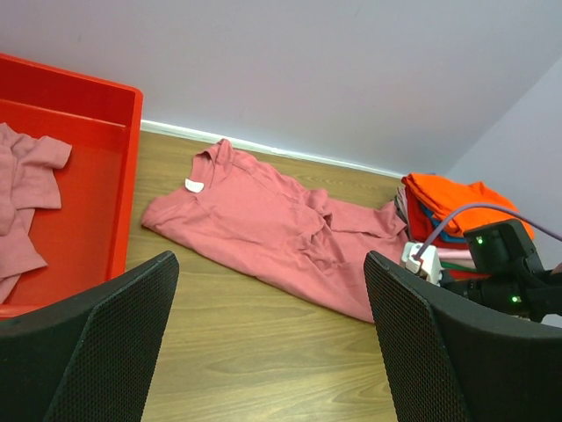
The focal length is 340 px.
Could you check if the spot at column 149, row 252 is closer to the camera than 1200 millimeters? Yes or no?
yes
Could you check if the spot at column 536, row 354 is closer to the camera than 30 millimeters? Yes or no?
no
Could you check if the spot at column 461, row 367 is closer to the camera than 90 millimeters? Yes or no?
yes
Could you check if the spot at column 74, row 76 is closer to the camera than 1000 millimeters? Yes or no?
yes
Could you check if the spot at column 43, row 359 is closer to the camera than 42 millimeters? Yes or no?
no
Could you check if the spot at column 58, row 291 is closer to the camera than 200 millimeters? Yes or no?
no
